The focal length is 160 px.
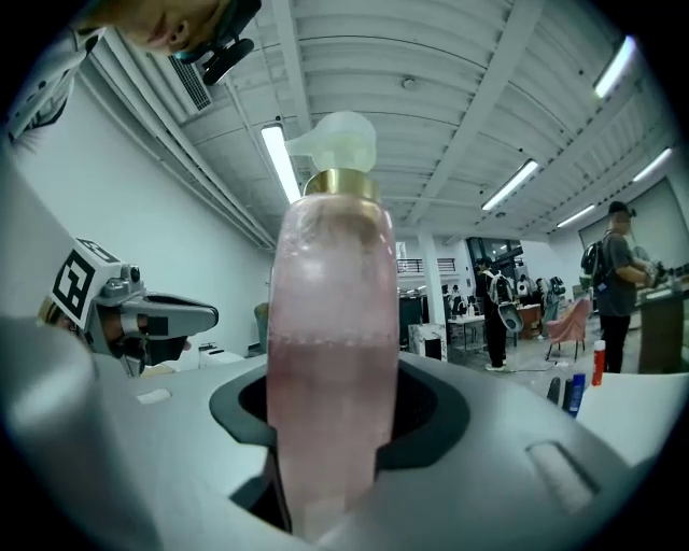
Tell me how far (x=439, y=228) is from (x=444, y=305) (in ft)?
5.109

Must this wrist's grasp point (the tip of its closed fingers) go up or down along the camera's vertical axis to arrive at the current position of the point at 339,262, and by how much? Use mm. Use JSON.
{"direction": "up", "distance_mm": 56}

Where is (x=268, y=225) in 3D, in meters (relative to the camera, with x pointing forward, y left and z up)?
(3.038, 1.524, 0.945)

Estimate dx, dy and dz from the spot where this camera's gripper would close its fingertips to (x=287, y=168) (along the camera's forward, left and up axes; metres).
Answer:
(1.322, 0.560, 1.100)

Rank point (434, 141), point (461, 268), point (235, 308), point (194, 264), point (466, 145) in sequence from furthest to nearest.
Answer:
1. point (461, 268)
2. point (235, 308)
3. point (194, 264)
4. point (434, 141)
5. point (466, 145)

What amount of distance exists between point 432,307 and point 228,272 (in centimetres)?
350.3

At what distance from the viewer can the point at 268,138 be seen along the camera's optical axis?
1.070 meters

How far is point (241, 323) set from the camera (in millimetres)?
2541

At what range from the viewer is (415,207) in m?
2.611

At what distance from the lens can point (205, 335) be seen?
5.510 ft

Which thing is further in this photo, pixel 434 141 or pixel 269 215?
pixel 269 215

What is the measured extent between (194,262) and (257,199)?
1331 millimetres

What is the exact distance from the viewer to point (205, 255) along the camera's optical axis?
1805mm

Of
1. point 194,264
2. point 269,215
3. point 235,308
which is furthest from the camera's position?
point 269,215

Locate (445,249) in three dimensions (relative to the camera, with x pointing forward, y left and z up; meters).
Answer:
(5.208, -3.577, 0.824)

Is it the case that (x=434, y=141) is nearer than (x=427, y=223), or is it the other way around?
(x=434, y=141)

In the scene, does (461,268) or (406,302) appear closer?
(406,302)

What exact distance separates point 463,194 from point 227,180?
11.872ft

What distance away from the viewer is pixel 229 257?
2340 mm

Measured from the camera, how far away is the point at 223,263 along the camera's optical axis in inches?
86.15

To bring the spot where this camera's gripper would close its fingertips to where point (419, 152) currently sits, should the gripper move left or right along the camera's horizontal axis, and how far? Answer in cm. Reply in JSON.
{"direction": "right", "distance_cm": 89.6}

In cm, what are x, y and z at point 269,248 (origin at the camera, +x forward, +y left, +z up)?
(344.2, 167.3, 54.5)

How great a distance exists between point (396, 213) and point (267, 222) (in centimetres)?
248.5

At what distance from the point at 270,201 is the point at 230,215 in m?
0.661

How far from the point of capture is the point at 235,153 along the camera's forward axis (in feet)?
4.666

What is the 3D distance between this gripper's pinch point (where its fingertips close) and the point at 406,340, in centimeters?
295.3

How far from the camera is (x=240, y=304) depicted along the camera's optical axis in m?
2.576
